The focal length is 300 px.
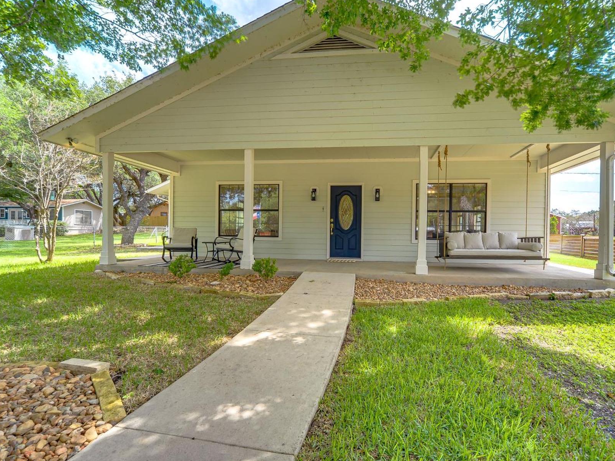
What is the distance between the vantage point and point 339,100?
5812mm

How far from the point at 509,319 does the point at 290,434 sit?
3444mm

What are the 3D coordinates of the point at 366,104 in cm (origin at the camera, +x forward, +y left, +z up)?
(569, -118, 245)

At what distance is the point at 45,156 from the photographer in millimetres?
8850

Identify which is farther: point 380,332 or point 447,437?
point 380,332

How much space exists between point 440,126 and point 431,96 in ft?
1.96

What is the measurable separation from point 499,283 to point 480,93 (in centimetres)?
343

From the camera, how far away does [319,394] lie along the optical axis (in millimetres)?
2029

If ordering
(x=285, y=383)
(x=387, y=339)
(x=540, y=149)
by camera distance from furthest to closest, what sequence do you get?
1. (x=540, y=149)
2. (x=387, y=339)
3. (x=285, y=383)

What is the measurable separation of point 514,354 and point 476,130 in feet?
13.6

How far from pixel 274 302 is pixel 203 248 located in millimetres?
5175

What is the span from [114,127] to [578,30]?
314 inches

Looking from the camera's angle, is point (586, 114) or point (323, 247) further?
point (323, 247)

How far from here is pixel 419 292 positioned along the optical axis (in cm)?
497

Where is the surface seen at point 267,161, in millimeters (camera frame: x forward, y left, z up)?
(8204, 1003, 1857)

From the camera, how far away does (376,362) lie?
2552mm

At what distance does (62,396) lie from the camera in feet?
7.34

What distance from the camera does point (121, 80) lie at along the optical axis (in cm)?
1457

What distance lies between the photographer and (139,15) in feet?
16.8

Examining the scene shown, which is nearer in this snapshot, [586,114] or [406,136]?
[586,114]

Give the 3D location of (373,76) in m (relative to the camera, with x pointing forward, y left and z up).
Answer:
(5.65, -1.32, 2.98)

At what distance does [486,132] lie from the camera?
204 inches

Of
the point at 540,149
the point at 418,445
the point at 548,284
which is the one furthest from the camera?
the point at 540,149
